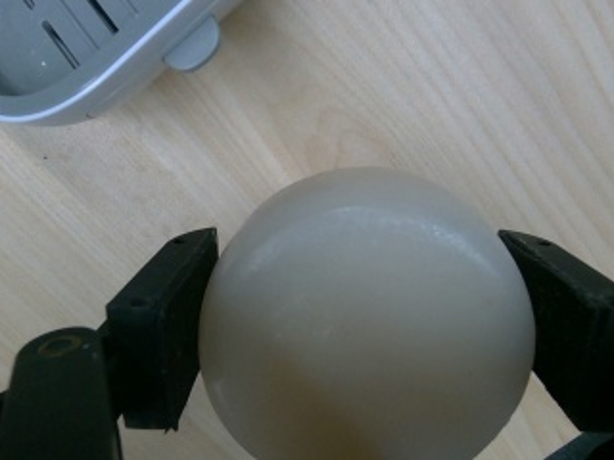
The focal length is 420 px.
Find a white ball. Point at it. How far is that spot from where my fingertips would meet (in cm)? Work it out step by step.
Where the fingertips would meet: at (352, 254), depth ≈ 11.2 cm
White ball: at (367, 330), depth ≈ 7.3 cm
Ahead = object depth − fingertip depth = 7.3 − 11.2 = -3.9 cm
Right of the fingertips ≈ 0.0 cm
Down from the fingertips ≈ 1.1 cm
Straight-line distance = √(ahead² + right² + down²) = √((-3.9)² + 0.0² + 1.1²) = 4.1 cm
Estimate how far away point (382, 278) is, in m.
0.071
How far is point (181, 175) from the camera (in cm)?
18.2
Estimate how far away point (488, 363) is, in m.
0.074
